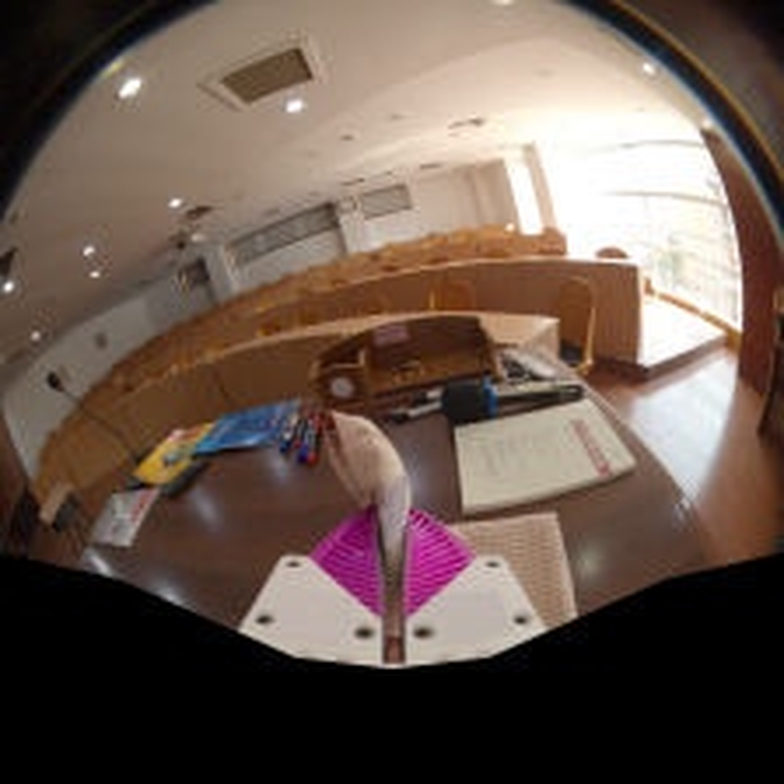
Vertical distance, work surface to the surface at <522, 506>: 0 cm
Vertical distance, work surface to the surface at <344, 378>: 8 cm
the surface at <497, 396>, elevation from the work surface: 4 cm
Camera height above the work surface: 32 cm
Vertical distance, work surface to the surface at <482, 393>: 5 cm
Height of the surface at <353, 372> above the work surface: 9 cm
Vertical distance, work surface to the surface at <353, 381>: 7 cm
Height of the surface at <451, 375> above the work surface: 3 cm
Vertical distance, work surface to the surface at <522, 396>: 3 cm
